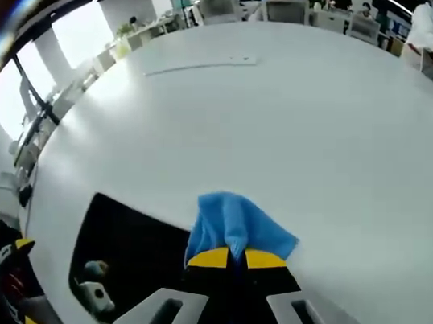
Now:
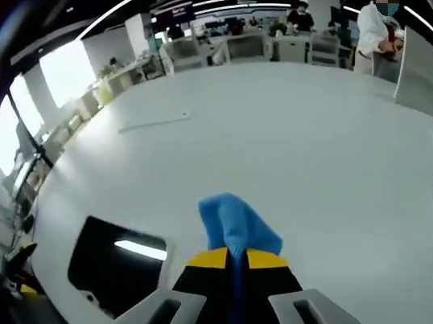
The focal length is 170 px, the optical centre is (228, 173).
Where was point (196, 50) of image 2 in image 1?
[231, 7]
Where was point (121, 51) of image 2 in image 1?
[141, 11]
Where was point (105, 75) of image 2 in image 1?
[123, 34]
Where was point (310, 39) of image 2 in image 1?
[350, 18]
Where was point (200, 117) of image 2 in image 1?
[271, 65]
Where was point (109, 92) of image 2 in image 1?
[128, 49]
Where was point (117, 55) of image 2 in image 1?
[138, 15]
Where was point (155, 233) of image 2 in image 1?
hidden
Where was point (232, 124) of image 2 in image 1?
[318, 81]
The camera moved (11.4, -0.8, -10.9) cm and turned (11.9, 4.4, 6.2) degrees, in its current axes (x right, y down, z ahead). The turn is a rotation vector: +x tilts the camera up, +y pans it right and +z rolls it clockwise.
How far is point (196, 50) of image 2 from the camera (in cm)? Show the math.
In image 1: (231, 7)
Lens distortion: too large to triangulate
Depth by eye ~ 156.3 cm
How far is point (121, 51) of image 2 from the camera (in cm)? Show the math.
In image 1: (141, 11)
Lens distortion: too large to triangulate
Depth by eye ~ 354.5 cm
